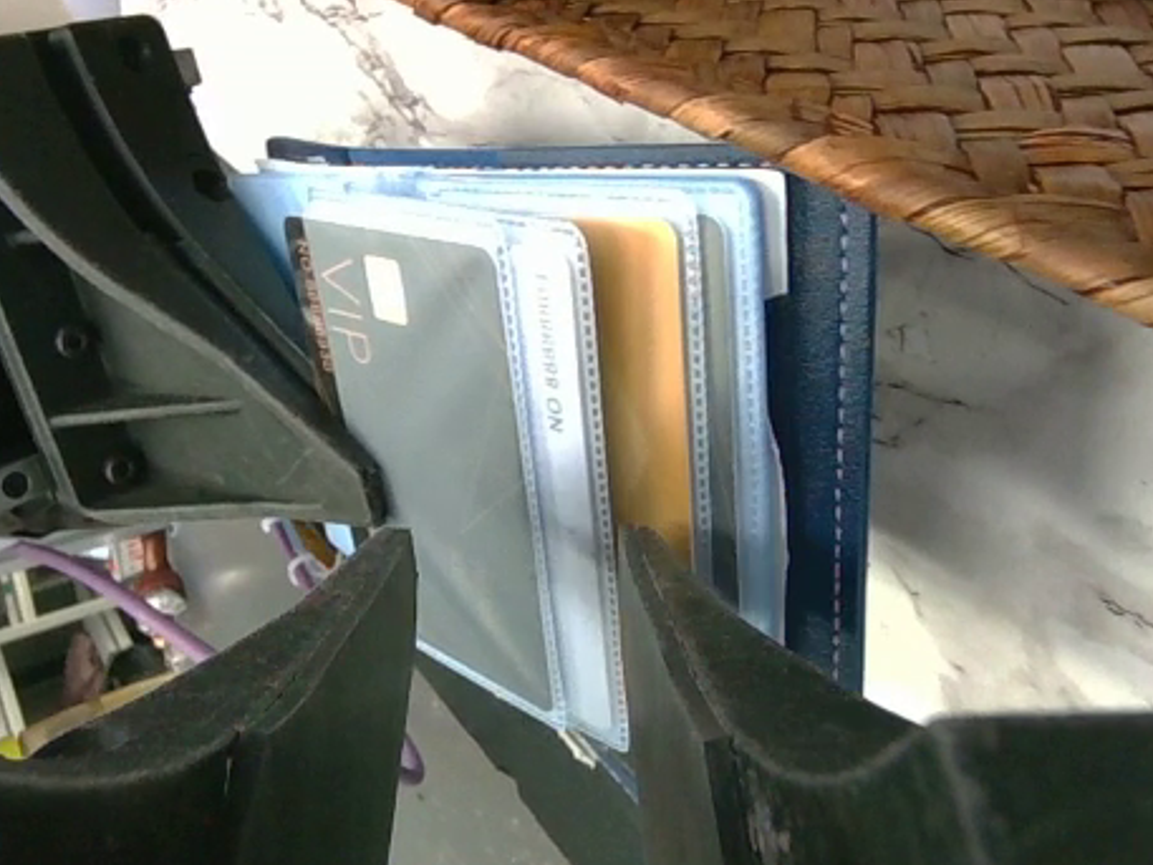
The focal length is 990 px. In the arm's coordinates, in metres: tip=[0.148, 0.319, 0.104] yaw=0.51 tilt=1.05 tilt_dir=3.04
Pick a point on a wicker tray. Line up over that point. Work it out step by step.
Wicker tray: pixel (1139, 150)
Spot straight below the gripper: (549, 533)
Gap right in the image ~ 0.062 m
Gap up in the image ~ 0.060 m
Image right, in the arm's axes = (cos(yaw), sin(yaw)) = (cos(0.51), sin(0.51)) = (0.873, 0.488)
Image up, in the arm's axes = (-sin(yaw), cos(yaw)) = (-0.488, 0.873)
Move = gap right * image right + gap up * image up = 0.062 * (0.873, 0.488) + 0.060 * (-0.488, 0.873) = (0.025, 0.083) m
Target = tip + move = (0.148, 0.319) + (0.025, 0.083) = (0.173, 0.402) m
Length of the move = sqrt(0.025**2 + 0.083**2) = 0.087 m
Lined up already (within 0.02 m)? 0.087 >= 0.02, so no
